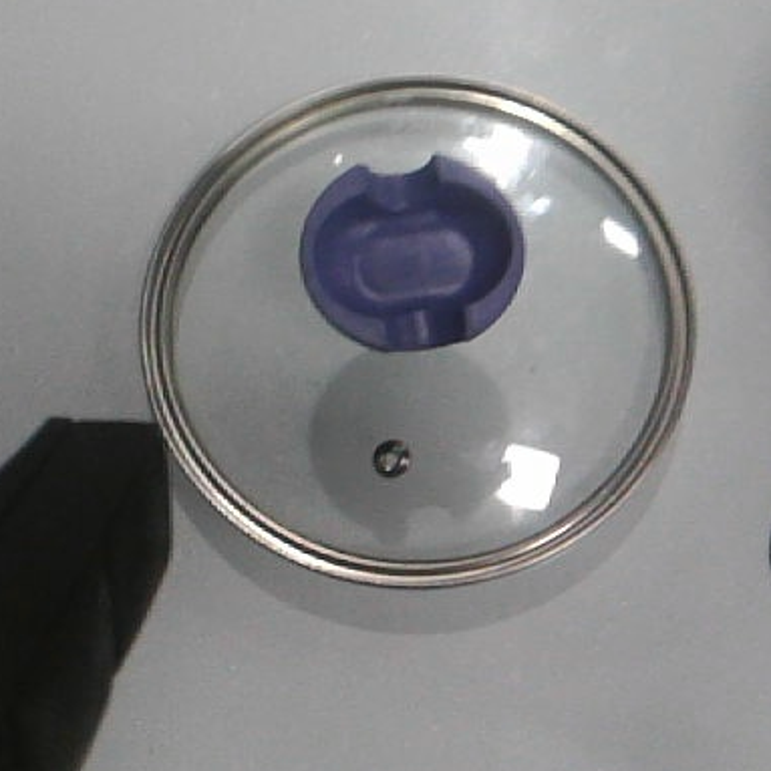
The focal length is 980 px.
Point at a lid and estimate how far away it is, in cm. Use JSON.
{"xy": [417, 317], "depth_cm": 26.5}
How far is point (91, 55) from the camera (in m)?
0.359
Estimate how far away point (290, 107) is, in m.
0.345
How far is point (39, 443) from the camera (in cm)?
9.5
